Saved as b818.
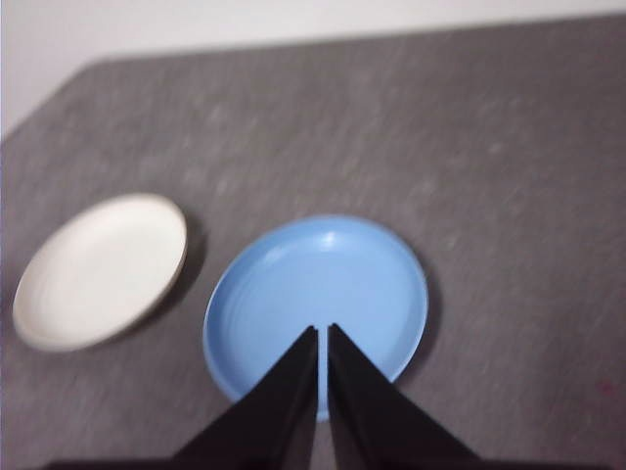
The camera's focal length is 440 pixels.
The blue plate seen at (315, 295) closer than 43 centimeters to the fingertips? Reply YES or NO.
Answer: YES.
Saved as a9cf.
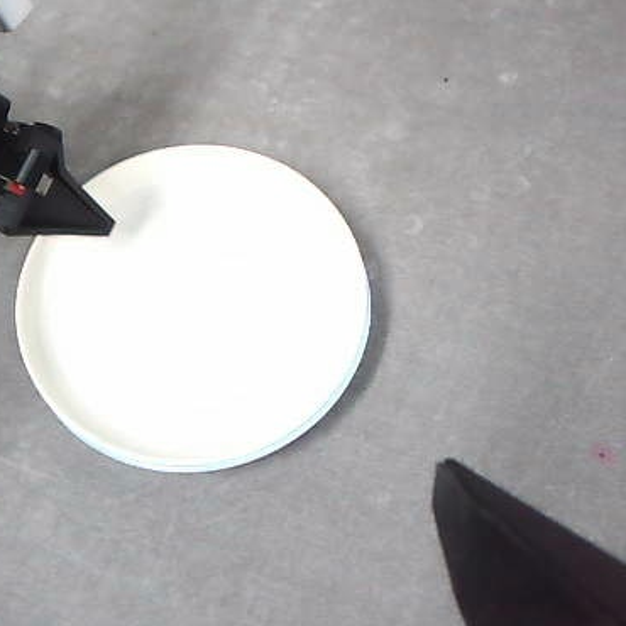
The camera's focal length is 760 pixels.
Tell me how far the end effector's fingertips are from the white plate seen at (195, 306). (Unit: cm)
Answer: 34.1 centimeters.
